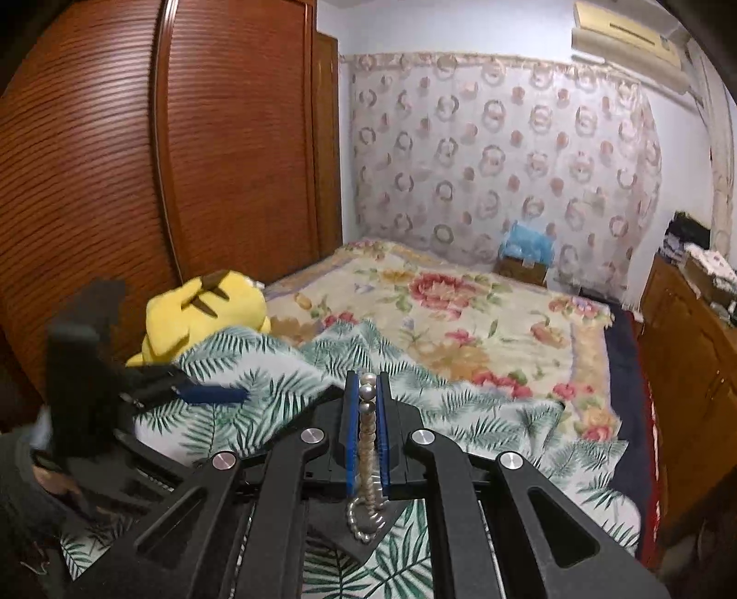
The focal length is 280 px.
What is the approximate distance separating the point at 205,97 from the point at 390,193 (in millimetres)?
1609

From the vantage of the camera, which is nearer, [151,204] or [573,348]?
[151,204]

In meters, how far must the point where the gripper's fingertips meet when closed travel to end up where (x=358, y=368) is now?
0.572

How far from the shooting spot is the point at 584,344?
803mm

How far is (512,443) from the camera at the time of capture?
46.1 centimetres

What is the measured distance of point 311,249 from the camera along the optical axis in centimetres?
138.2

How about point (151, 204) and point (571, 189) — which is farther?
point (571, 189)

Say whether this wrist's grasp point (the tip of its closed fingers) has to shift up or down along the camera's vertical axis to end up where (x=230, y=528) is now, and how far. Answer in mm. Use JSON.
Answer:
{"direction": "down", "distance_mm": 18}

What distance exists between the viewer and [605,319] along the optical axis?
89.9cm

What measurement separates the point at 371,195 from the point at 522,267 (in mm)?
1284

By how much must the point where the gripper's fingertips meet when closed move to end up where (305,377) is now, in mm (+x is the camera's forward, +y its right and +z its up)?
(233, -83, -52)

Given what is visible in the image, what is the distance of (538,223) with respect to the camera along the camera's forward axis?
1.595 metres

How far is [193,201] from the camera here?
76.8 centimetres

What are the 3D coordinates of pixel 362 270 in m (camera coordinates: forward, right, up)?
(1.243, -0.020, 0.178)

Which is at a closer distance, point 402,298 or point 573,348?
point 573,348

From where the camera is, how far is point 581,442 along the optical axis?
475 mm

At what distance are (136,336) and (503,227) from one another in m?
2.113

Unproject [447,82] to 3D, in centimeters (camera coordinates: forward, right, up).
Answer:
(140.8, 54.5, 154.9)

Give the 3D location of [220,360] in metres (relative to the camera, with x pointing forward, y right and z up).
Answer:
(0.397, -0.228, -0.077)

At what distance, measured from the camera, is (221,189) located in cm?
85.0

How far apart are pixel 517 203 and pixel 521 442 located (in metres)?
1.670

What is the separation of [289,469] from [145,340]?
0.743 meters

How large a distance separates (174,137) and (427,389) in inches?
41.57

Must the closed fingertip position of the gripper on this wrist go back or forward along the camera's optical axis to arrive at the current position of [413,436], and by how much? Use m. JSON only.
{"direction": "back", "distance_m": 0.052}

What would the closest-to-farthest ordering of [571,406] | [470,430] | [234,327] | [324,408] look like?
1. [324,408]
2. [234,327]
3. [470,430]
4. [571,406]

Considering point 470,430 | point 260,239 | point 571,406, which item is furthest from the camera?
point 260,239

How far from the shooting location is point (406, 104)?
1631mm
